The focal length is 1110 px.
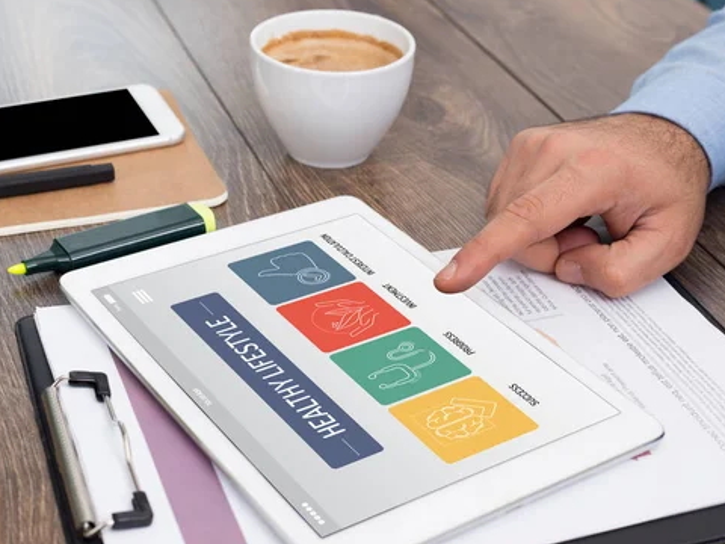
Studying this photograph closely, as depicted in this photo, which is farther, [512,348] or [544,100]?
[544,100]

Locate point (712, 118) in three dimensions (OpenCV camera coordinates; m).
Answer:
(0.29, -0.13, 0.93)

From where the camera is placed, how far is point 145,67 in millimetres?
1090

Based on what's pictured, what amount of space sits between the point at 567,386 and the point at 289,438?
0.57 ft

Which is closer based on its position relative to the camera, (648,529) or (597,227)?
(648,529)

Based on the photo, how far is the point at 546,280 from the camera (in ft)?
2.70

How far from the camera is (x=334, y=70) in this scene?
934mm

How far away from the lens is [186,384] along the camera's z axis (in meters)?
0.66

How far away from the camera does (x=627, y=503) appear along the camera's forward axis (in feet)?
2.00

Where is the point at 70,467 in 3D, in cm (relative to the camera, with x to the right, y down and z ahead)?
(-16, 11, 60)

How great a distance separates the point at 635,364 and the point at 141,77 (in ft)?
1.90

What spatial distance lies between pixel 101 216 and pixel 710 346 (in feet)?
1.50

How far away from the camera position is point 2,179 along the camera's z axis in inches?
33.9

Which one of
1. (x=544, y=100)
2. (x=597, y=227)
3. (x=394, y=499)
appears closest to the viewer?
(x=394, y=499)

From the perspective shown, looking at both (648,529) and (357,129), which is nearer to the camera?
(648,529)

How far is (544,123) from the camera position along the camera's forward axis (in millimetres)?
1040

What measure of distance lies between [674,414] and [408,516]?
0.67 ft

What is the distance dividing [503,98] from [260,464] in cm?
59

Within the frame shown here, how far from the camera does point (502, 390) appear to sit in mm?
662

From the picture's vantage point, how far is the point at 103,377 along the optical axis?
662mm

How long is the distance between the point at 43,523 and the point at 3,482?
0.04m

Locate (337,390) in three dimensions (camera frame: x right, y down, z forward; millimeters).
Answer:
(-15, 70, 652)

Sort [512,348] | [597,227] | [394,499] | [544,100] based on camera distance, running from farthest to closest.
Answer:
[544,100] > [597,227] > [512,348] > [394,499]
